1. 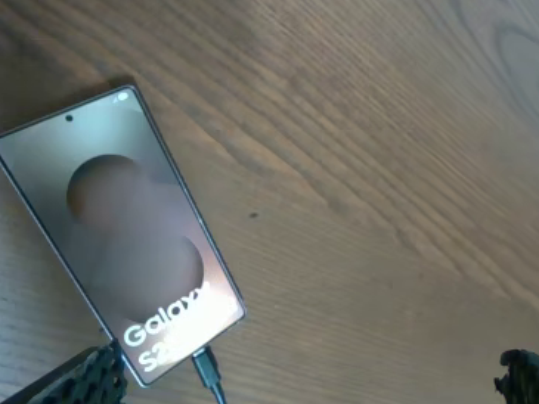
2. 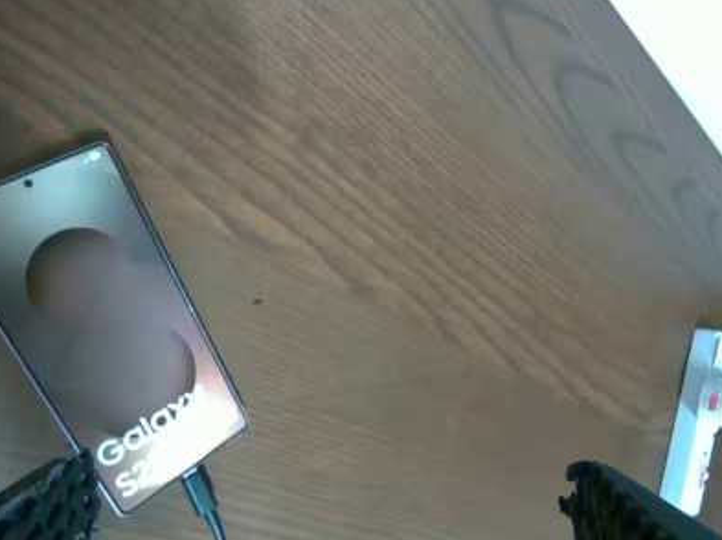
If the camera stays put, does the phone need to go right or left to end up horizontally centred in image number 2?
Right

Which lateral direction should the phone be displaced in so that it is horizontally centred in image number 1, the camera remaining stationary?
Right

